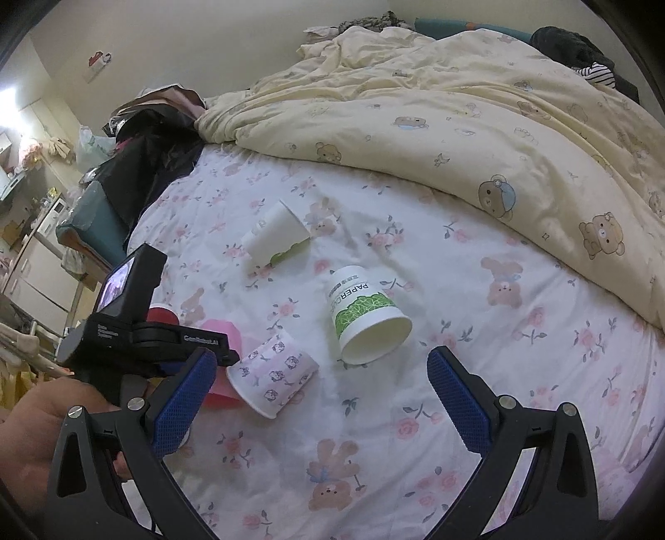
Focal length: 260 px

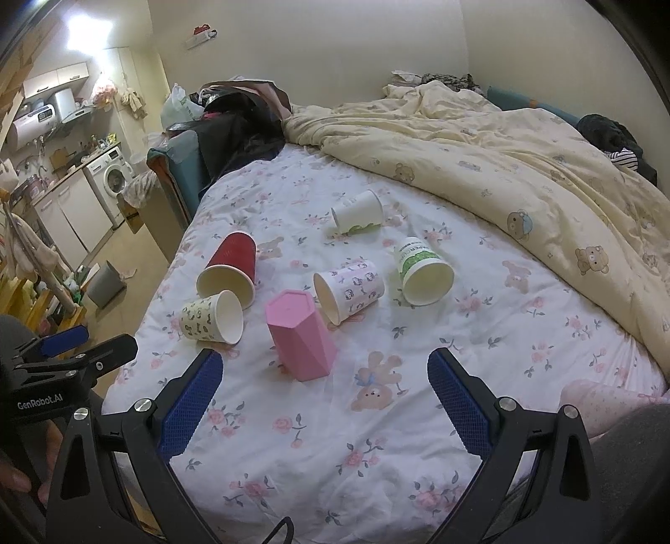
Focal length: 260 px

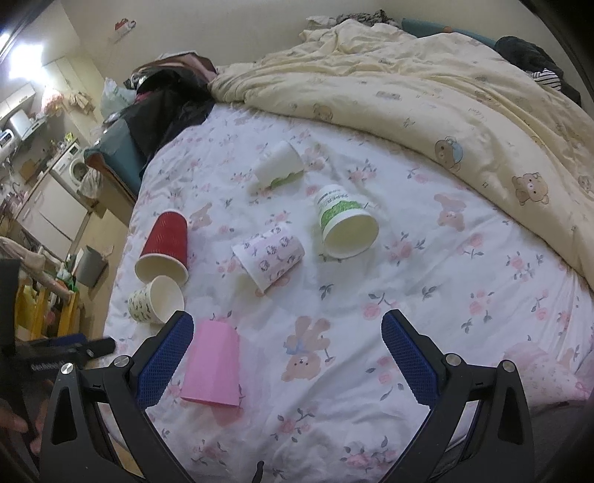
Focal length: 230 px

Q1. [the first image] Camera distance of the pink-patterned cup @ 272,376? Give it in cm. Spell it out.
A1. twenty-one centimetres

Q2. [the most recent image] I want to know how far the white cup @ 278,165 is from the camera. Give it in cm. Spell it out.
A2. thirty-seven centimetres

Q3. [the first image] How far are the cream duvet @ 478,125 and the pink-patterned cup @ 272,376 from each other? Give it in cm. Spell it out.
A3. forty-three centimetres

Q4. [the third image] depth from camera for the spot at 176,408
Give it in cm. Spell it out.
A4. twenty-one centimetres

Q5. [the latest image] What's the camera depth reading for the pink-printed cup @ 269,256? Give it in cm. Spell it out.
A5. twenty-five centimetres

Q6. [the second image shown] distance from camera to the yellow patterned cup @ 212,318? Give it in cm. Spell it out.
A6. twenty-nine centimetres

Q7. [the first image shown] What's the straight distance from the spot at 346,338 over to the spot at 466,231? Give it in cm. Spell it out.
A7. twenty centimetres

